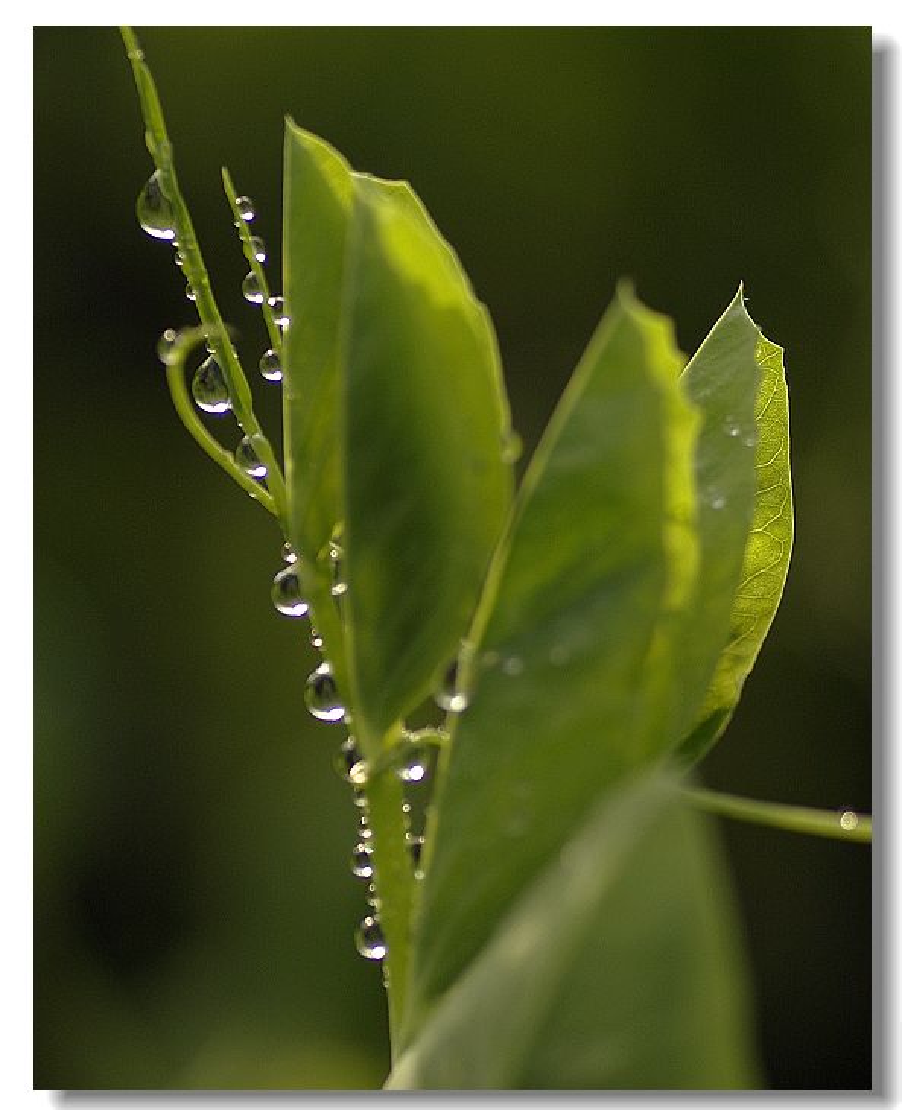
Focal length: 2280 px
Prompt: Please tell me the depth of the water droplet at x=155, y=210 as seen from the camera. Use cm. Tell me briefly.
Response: The z-distance from the camera to the water droplet at x=155, y=210 is 13.2cm.

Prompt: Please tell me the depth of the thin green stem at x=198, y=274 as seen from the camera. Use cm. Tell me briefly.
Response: The z-distance from the camera to the thin green stem at x=198, y=274 is 11.1cm.

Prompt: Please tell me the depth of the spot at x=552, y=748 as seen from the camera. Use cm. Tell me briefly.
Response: The z-distance from the camera to the spot at x=552, y=748 is 9.6cm.

